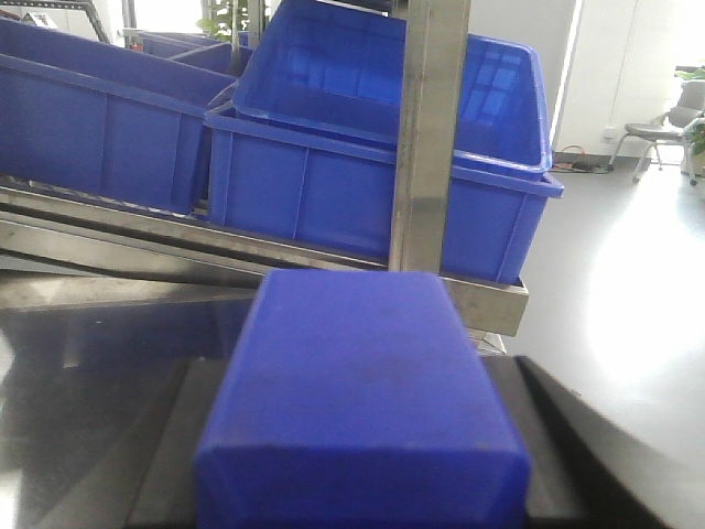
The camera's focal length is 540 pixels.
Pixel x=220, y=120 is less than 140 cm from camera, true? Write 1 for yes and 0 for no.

1

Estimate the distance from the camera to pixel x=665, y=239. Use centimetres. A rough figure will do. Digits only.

305

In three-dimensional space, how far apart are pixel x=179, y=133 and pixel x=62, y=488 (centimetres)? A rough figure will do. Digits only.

51

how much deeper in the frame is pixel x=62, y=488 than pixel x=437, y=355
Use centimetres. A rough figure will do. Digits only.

30

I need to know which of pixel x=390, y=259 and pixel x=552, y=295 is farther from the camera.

pixel x=552, y=295

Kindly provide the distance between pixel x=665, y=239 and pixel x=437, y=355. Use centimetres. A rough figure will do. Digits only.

343

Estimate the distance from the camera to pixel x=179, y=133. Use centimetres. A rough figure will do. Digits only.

78

